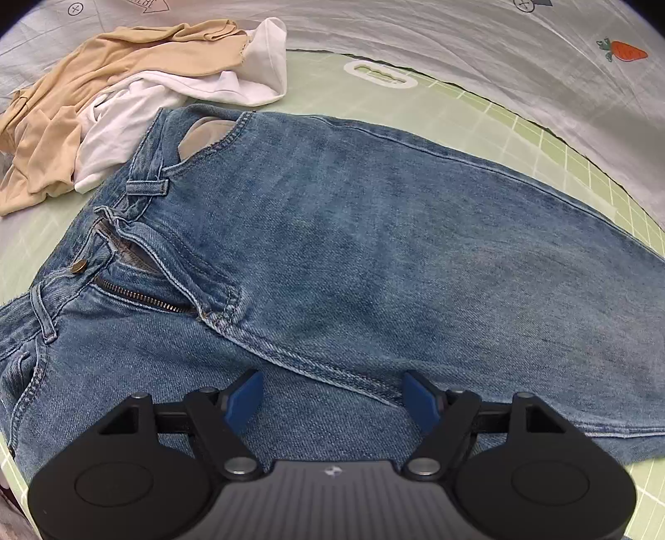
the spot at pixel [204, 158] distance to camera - 18.9 cm
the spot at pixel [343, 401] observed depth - 14.5 cm
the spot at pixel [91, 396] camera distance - 13.5 cm
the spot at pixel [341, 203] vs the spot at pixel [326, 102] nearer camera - The spot at pixel [341, 203]
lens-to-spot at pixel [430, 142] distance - 23.1 cm
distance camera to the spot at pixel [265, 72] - 25.4 cm
